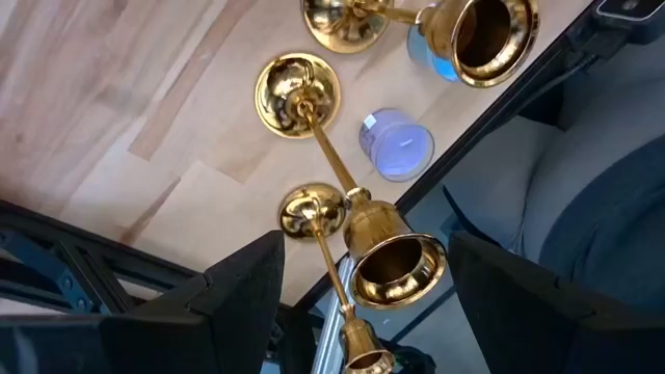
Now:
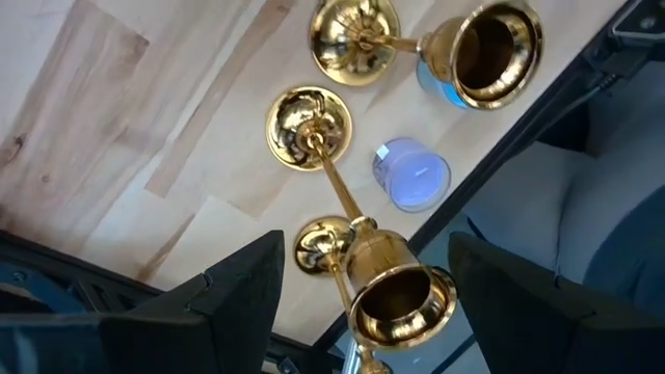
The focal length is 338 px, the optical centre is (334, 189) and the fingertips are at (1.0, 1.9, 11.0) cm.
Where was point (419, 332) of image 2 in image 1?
[411, 293]
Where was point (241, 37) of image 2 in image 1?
out of view
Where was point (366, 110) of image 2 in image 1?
[355, 78]
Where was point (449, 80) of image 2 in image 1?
[447, 56]
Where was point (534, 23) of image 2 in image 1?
[533, 6]
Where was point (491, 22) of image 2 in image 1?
[493, 2]
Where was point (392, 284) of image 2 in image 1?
[388, 251]
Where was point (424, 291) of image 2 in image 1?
[416, 257]
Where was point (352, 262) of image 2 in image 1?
[350, 231]
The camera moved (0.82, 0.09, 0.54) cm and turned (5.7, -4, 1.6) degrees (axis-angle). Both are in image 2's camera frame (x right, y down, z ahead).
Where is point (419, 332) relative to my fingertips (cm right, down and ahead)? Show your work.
Same point in image 1: (411, 293)
Lens distortion: small
Corrected for the turn = (411, 293) rotated by (-5.7, 4, -1.6) degrees = (443, 331)
Disparity in x = 443 - 419 = 24 px
Pixels from centre = 443 - 334 = 109 px
Depth = (focal length × move right - pixels from centre × move ahead) / disparity = (338 × 0.82 - 109 × 0.54) / 24 = (277.16 - 58.86) / 24 = 218.3 / 24 = 9.1 cm
Right of the camera = (x - centre x) × depth / focal length = (419 - 334) × 9.1 / 338 = 2.3 cm
Down from the camera = (y - centre y) × depth / focal length = (332 - 189) × 9.1 / 338 = 3.8 cm
Offset = (right, down, depth) - fingertips = (2.3, 3.8, 9.1) - (1.0, 1.9, 11.0) = (1.3, 1.9, -1.9) cm
Is that point where the fingertips would close? maybe
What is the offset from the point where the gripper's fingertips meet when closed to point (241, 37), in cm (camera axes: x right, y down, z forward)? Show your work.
Same point in image 1: out of view, so can't triangulate
Depth ≈ 22.9 cm
Right of the camera = (x - centre x) × depth / focal length = (241 - 334) × 22.9 / 338 = -6.3 cm
Down from the camera = (y - centre y) × depth / focal length = (37 - 189) × 22.9 / 338 = -10.3 cm
Offset = (right, down, depth) - fingertips = (-6.3, -10.3, 22.9) - (1.0, 1.9, 11.0) = (-7.3, -12.2, 11.9) cm
Is that point where the fingertips would close? no
